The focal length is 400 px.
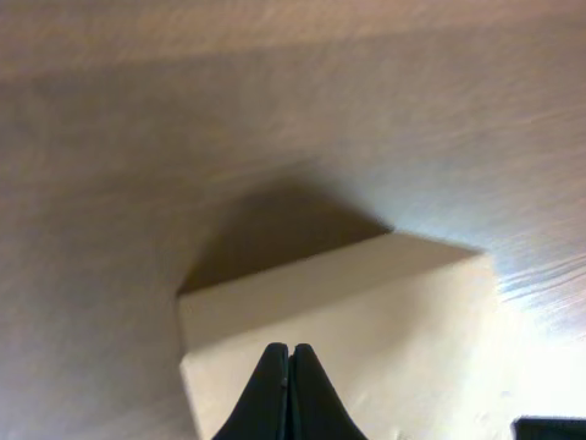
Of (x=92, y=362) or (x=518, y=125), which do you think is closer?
(x=92, y=362)

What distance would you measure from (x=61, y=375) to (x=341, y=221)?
0.23m

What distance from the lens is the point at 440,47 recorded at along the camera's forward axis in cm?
34.0

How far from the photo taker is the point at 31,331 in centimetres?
26.1

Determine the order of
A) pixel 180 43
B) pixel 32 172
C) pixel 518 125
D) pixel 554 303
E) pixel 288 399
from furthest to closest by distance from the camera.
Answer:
pixel 554 303
pixel 518 125
pixel 180 43
pixel 32 172
pixel 288 399

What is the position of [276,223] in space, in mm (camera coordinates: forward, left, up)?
(308, 13, -2)

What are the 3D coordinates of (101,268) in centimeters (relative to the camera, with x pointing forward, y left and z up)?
(27.1, 13.0, -3.3)

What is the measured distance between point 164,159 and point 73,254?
8.7 cm

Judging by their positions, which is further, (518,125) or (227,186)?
(518,125)

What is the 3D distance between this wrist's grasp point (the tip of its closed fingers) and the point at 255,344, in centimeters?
11.6

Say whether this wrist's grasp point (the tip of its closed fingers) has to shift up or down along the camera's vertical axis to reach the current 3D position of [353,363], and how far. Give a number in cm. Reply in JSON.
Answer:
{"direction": "down", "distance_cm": 4.7}

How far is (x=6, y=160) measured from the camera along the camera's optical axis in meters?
0.25

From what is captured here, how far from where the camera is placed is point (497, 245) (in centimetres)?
38.5

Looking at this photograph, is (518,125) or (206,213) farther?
(518,125)

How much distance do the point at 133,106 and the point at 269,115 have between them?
0.09 metres

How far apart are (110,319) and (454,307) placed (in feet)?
0.75

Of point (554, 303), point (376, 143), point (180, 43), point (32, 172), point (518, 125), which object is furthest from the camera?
point (554, 303)

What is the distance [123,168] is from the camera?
0.27 meters

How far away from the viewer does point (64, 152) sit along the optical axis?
10.10 inches

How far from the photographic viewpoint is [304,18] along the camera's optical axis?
0.30 metres

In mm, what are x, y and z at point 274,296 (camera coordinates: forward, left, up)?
(253, 12, -49)

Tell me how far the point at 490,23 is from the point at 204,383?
37.7 cm

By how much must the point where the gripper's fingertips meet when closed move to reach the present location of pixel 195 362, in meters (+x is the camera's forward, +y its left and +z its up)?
(0.101, 0.048, -0.036)

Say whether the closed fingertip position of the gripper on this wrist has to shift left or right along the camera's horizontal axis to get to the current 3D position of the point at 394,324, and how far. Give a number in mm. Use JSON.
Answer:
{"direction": "right", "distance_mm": 59}

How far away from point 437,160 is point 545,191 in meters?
0.14

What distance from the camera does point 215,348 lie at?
20.0 centimetres

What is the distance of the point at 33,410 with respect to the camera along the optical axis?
0.27 m
